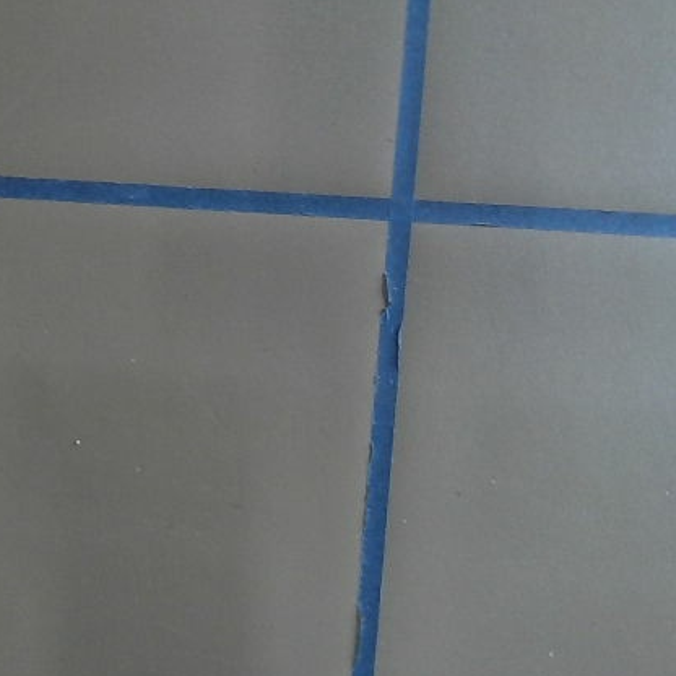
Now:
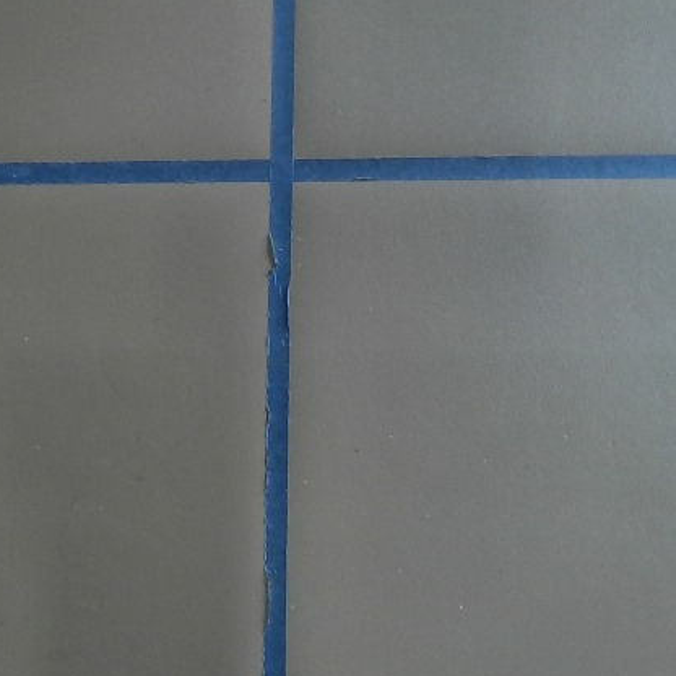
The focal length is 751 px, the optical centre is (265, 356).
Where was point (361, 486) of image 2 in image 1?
[460, 529]
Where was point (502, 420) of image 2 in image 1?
[606, 473]
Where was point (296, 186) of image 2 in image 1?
[415, 226]
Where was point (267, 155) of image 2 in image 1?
[388, 194]
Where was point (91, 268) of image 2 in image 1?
[203, 294]
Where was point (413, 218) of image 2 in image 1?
[530, 267]
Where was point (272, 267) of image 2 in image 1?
[385, 305]
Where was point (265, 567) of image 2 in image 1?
[359, 604]
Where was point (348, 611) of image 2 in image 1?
[439, 652]
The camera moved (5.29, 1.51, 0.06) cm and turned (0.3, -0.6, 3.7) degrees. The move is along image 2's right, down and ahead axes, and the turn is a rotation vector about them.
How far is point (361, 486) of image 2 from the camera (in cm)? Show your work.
Match in image 1: (460, 529)
Lens distortion: small
Corrected for the turn = (460, 529) rotated by (-0.3, 0.6, -3.7) degrees = (480, 520)
Parallax in x = 480 − 361 = 119 px
Pixels from centre = 480 − 265 = 215 px
Depth = (focal length × move right − pixels from centre × move ahead) ÷ parallax = (751 × 5.29 − 215 × 0.06) ÷ 119 = (3972.79 − 12.9) ÷ 119 = 3959.89 ÷ 119 = 33.3 cm
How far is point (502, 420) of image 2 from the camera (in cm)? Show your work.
Match in image 1: (606, 473)
Lens distortion: small
Corrected for the turn = (606, 473) rotated by (-0.3, 0.6, -3.7) degrees = (623, 455)
Parallax in x = 623 − 502 = 121 px
Pixels from centre = 623 − 265 = 358 px
Depth = (focal length × move right − pixels from centre × move ahead) ÷ parallax = (751 × 5.29 − 358 × 0.06) ÷ 121 = (3972.79 − 21.48) ÷ 121 = 3951.31 ÷ 121 = 32.7 cm
